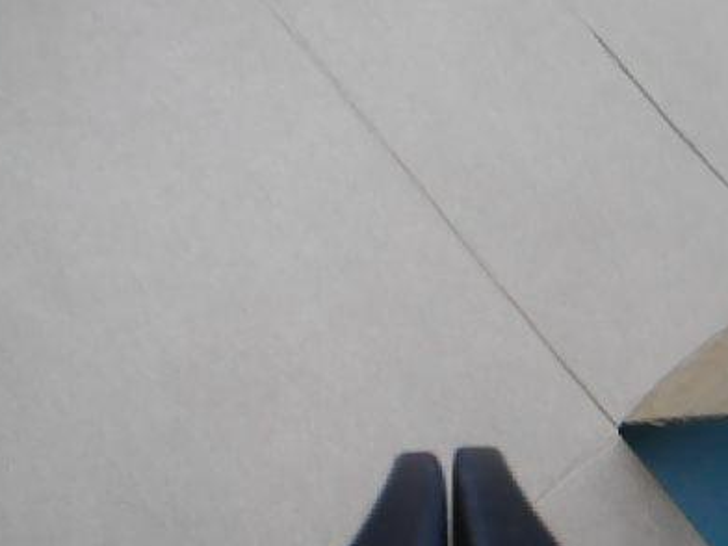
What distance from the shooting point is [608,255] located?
12.80 inches

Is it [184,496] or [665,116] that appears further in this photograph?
[665,116]

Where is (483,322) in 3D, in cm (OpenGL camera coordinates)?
(4.0, -1.6, -30.2)

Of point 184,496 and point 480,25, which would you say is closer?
point 184,496

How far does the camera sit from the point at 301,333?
11.30 inches

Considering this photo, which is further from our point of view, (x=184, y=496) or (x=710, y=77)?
(x=710, y=77)

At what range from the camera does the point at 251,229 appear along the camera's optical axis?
0.979 ft

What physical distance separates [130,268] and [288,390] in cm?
6.0

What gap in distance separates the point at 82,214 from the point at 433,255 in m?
0.11

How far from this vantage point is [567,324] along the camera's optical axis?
12.17 inches

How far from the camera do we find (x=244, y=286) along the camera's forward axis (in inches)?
11.40

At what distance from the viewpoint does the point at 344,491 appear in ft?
0.88

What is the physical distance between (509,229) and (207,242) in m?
0.10

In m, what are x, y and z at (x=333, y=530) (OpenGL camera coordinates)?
(-0.009, -0.074, -0.264)

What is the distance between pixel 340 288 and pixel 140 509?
8.9cm

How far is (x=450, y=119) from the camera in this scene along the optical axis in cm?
33.4

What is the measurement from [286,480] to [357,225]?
8.8cm

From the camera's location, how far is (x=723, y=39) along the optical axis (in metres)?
0.39

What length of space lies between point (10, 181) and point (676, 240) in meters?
0.23

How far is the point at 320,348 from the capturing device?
0.939 feet

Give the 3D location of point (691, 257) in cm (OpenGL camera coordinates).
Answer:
(12.2, 0.6, -33.4)
